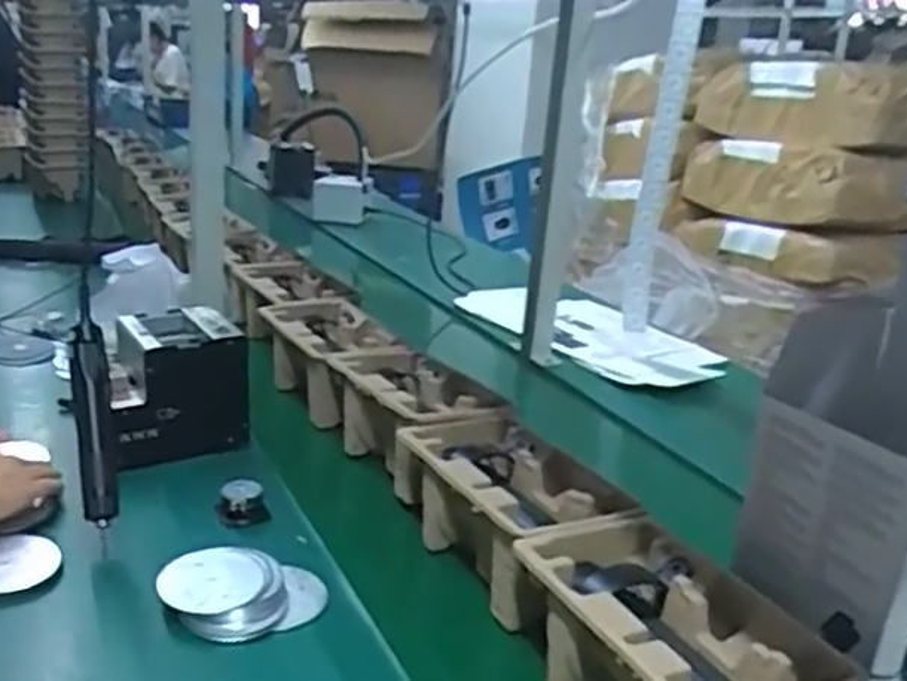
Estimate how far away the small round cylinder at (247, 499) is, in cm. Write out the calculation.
Edges: (217, 511), (269, 511)
Physical span ≈ 5.5 cm
Span in the image = 269 - 217 = 52 px
Focal length ≈ 910 px
Distance = focal length × physical span / span in the image = 910 × 5.5 / 52 = 96.2 cm
